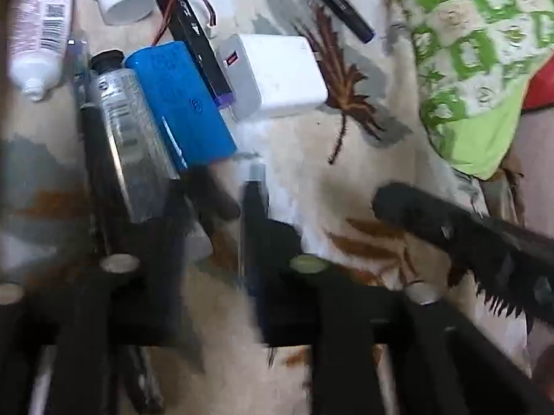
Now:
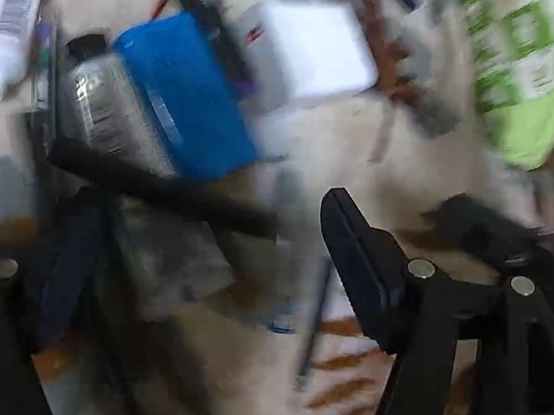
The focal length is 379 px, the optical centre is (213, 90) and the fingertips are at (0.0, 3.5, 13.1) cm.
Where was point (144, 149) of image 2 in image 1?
[150, 140]
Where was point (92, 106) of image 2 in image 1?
[112, 105]
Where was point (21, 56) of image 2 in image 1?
[57, 67]
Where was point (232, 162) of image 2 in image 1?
[214, 156]
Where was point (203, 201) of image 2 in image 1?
[191, 185]
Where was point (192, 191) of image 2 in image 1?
[185, 173]
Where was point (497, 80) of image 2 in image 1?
[445, 98]
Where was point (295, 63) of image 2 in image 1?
[264, 82]
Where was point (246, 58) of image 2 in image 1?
[226, 76]
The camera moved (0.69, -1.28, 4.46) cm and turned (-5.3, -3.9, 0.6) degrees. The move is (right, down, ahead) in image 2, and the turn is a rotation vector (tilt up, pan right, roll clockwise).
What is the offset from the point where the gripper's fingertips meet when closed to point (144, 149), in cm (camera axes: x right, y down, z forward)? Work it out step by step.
Same point in image 1: (150, 140)
Lens distortion: small
With the camera's turn undone = (150, 140) rotated by (5.3, 3.9, -0.6) degrees = (177, 105)
Parallax in y = 105 − 149 = -44 px
Pixels from centre = 105 − 90 = 15 px
Depth = (focal length × move down − pixels from centre × move ahead) / parallax = (379 × (-1.28) − 15 × 4.46) / (-44) = (-485.12 − 66.9) / (-44) = -552.02 / (-44) = 12.5 cm
Right of the camera = (x − centre x) × depth / focal length = (144 − 213) × 12.5 / 379 = -2.3 cm
Down from the camera = (y − centre y) × depth / focal length = (149 − 90) × 12.5 / 379 = 1.9 cm
From the fingertips = (right, down, depth) − fingertips = (-2.3, 1.9, 12.5) − (0.0, 3.5, 13.1) = (-2.3, -1.6, -0.6) cm
Would the fingertips close on that exact spot? maybe
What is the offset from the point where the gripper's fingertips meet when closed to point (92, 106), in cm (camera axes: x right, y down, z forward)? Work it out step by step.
Same point in image 1: (112, 105)
Lens distortion: small
With the camera's turn undone = (112, 105) rotated by (5.3, 3.9, -0.6) degrees = (139, 71)
Parallax in x = 139 − 92 = 47 px
Pixels from centre = 139 − 213 = -74 px
Depth = (focal length × move right − pixels from centre × move ahead) / parallax = (379 × 0.69 − (-74) × 4.46) / 47 = (261.51 − (-330.04)) / 47 = 591.55 / 47 = 12.6 cm
Right of the camera ≈ -4.2 cm
Down from the camera ≈ 0.5 cm
From the fingertips = (right, down, depth) − fingertips = (-4.2, 0.5, 12.6) − (0.0, 3.5, 13.1) = (-4.2, -3.0, -0.5) cm
Would the fingertips close on that exact spot? no
